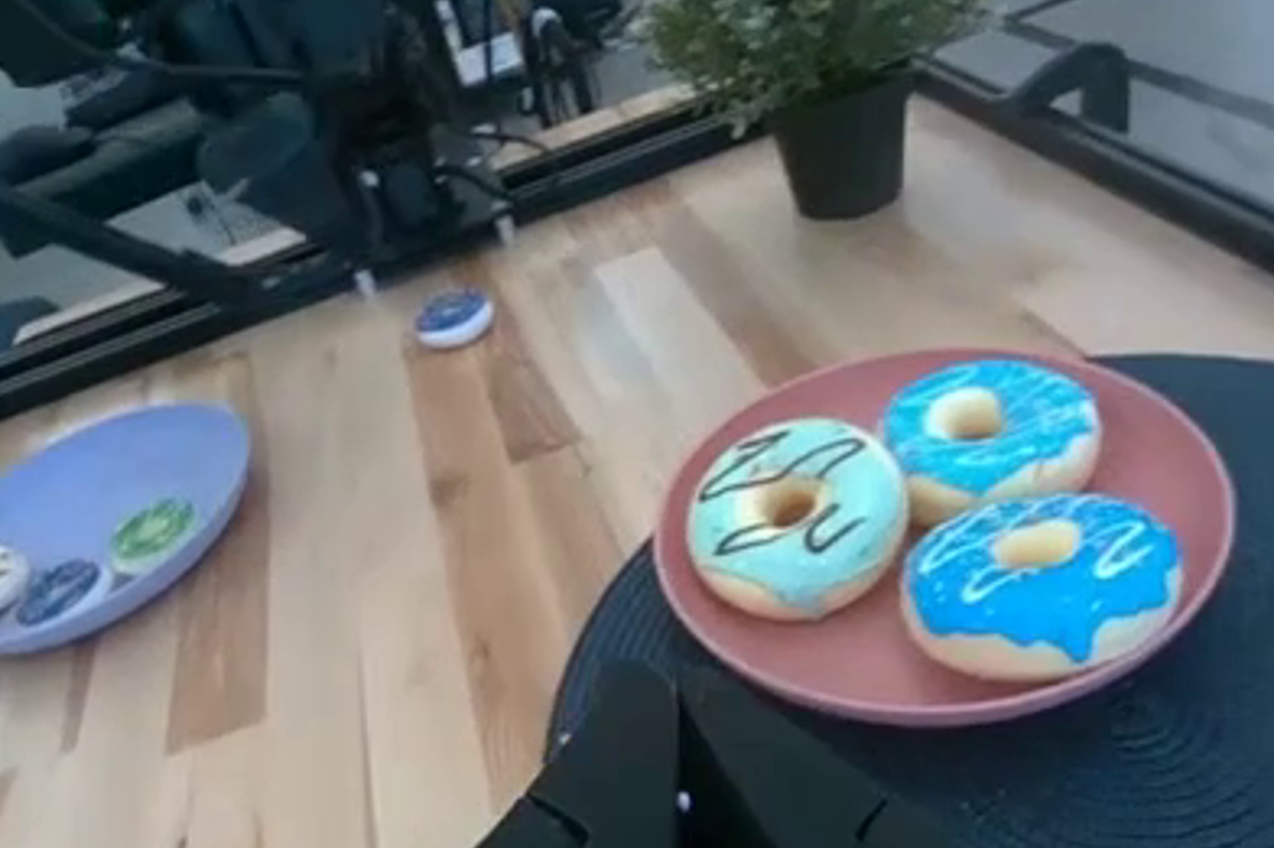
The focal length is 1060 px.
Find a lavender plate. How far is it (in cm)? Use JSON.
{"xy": [157, 453], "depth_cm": 61.2}
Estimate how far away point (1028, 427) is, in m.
0.390
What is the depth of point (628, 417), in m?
0.528
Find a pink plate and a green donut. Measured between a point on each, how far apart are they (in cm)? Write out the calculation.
Pink plate: at (843, 664), depth ≈ 35.3 cm
Green donut: at (151, 534), depth ≈ 54.2 cm
Gap in the image plane ≈ 31.0 cm
Depth gap = 54.2 - 35.3 = 18.9 cm
Distance = √(gap in the image plane² + depth gap²) = √(31.0² + 18.9²) = 36.3 cm
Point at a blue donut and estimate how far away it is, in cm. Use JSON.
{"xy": [996, 420], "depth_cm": 40.0}
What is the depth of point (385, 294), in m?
0.726
